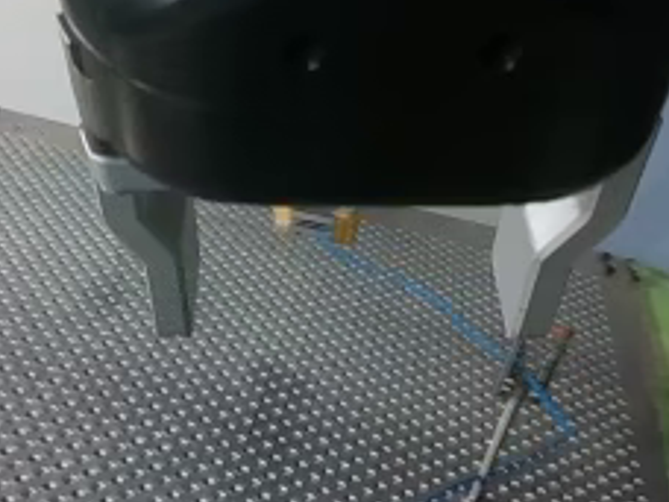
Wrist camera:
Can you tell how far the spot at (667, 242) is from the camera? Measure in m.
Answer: 1.097
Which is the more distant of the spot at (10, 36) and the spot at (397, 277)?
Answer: spot at (10, 36)
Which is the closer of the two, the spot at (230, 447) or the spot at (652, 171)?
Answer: spot at (230, 447)
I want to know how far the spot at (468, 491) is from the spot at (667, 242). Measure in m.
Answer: 0.558
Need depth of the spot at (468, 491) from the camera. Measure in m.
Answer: 0.667
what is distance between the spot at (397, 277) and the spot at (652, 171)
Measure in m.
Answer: 0.476
